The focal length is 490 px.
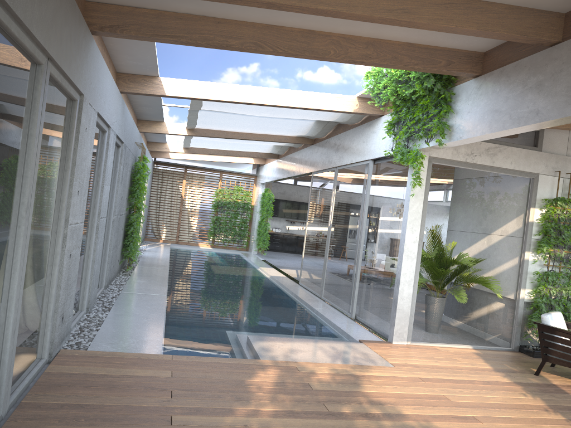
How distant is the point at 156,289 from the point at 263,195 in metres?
10.4

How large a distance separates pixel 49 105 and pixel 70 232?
56.0 inches

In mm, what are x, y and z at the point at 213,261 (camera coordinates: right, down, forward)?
(-2212, 1472, 15263)

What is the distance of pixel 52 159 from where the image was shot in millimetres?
4023

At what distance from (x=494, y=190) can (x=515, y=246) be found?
0.90m

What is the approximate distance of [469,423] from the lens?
424cm

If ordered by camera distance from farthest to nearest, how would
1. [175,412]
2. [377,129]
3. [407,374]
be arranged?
[377,129] → [407,374] → [175,412]

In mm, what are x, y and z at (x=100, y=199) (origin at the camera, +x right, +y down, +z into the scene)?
(-2450, -188, 6554)

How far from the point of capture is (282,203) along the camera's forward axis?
21682 millimetres

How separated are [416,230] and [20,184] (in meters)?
5.10

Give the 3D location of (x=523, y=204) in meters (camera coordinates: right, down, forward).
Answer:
(3.52, -0.14, 7.32)

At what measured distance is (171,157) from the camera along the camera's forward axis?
17933mm

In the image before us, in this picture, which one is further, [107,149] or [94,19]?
[107,149]

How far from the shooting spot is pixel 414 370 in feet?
18.6

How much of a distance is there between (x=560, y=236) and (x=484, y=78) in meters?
3.13

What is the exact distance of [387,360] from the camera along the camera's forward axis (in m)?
5.95

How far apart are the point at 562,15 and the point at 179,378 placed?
15.5 ft

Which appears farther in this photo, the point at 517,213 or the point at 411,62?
the point at 517,213

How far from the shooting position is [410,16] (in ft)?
13.4

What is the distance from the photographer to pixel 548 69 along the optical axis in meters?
4.49

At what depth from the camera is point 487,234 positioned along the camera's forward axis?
23.6ft

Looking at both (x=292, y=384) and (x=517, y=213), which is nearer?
(x=292, y=384)

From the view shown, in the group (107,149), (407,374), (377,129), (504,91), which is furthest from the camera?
(377,129)
